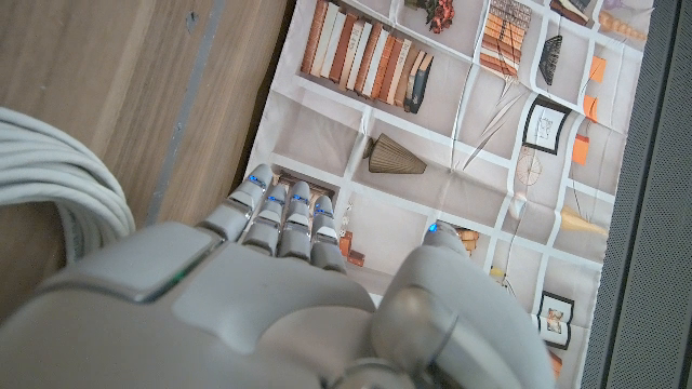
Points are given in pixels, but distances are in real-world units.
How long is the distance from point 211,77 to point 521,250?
0.666 metres

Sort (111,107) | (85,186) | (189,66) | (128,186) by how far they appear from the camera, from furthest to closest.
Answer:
(189,66), (128,186), (111,107), (85,186)

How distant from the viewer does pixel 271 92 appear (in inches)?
17.31

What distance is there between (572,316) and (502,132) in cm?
43.6

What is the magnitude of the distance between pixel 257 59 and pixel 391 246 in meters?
0.405

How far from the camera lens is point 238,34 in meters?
0.307

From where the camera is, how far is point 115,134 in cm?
16.6

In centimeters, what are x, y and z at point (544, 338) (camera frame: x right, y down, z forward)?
(46.4, 29.3, 54.8)

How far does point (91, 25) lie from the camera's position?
0.130m

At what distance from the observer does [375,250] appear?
1.613 feet

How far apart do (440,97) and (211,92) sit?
0.437 meters

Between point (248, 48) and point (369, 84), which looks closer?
point (248, 48)

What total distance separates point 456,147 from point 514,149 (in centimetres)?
14.4

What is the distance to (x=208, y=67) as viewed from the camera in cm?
25.8

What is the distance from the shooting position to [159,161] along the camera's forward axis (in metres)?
0.223

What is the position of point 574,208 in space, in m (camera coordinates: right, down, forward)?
(0.552, 0.017, 0.567)

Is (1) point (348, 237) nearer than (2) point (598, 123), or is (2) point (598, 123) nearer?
(1) point (348, 237)

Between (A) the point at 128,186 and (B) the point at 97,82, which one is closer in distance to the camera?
(B) the point at 97,82

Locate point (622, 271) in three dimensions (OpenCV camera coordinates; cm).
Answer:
(121.0, 28.5, 103.3)

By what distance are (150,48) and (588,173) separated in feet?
2.747

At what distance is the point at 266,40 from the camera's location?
412mm

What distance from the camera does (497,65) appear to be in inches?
20.90

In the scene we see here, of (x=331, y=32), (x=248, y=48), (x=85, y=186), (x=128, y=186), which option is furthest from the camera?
(x=331, y=32)
